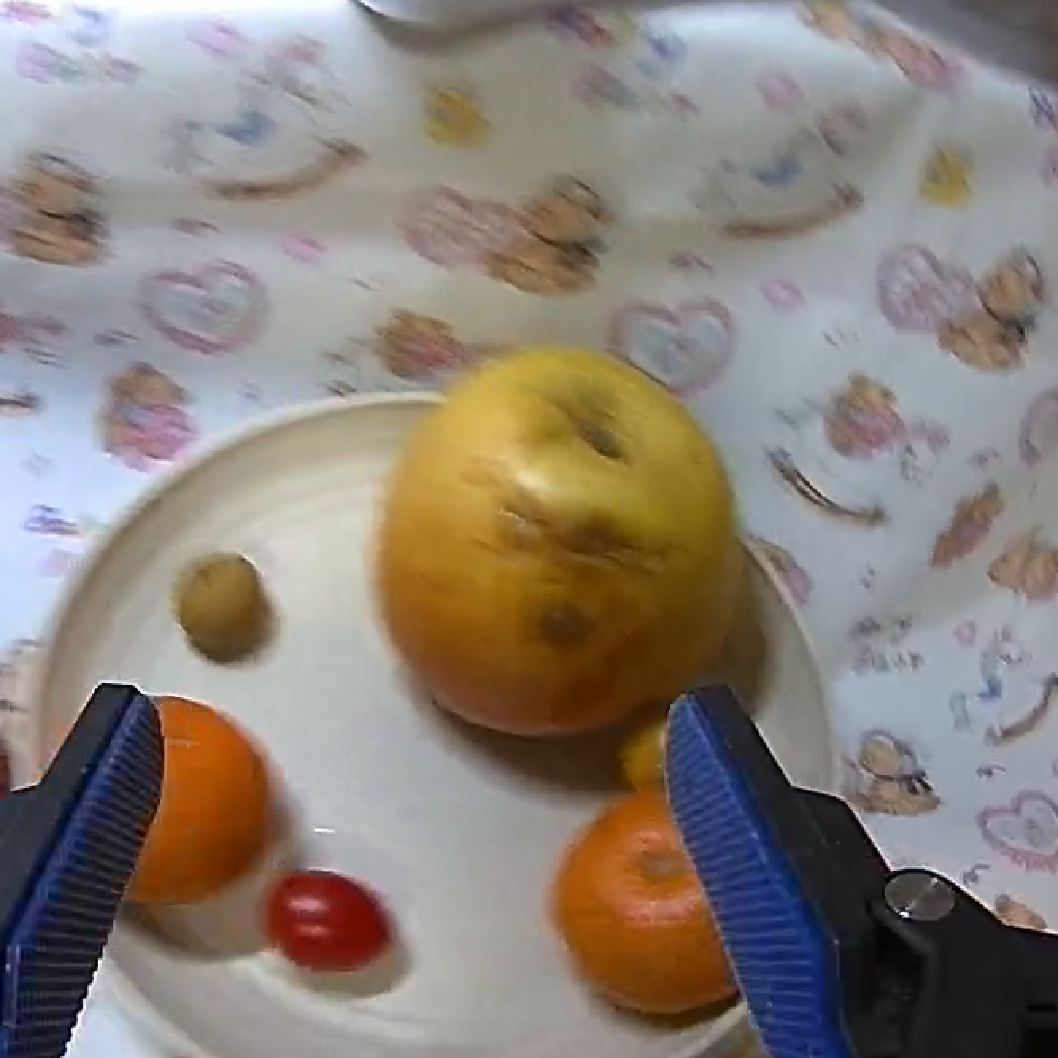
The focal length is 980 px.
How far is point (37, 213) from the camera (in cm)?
24.1
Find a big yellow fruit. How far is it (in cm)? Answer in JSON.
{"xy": [561, 555], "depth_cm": 19.1}
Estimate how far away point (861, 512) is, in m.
0.27
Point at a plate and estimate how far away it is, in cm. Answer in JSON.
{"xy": [474, 1028], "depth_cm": 18.7}
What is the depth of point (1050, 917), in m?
0.21
